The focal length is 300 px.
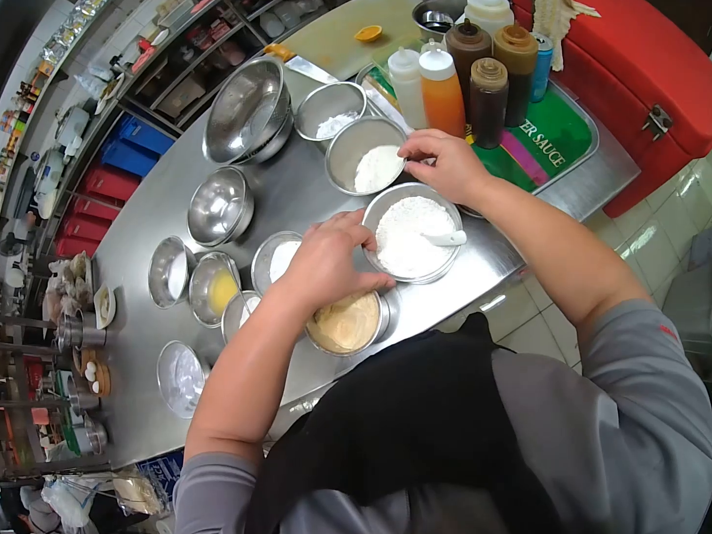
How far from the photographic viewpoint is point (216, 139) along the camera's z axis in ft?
1.98

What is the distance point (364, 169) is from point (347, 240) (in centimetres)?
22.6

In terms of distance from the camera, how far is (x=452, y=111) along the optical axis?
16.70 inches

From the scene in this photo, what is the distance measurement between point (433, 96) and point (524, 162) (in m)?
0.20

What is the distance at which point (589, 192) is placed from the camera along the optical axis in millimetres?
396

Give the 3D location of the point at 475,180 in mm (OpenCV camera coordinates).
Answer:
(148, -109, 342)

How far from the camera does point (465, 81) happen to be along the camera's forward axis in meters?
0.35

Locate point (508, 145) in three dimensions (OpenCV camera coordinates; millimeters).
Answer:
(275, -220, 459)

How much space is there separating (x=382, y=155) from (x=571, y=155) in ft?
1.17

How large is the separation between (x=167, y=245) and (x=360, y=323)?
0.51 metres

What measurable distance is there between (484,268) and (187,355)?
672mm

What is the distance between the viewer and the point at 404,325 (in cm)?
49.1

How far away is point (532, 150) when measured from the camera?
1.441 ft

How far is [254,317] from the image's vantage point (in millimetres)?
321

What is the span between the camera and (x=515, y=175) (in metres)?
0.47

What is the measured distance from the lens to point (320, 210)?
581mm

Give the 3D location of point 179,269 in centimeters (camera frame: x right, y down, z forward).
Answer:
(-43.5, 0.5, 64.9)
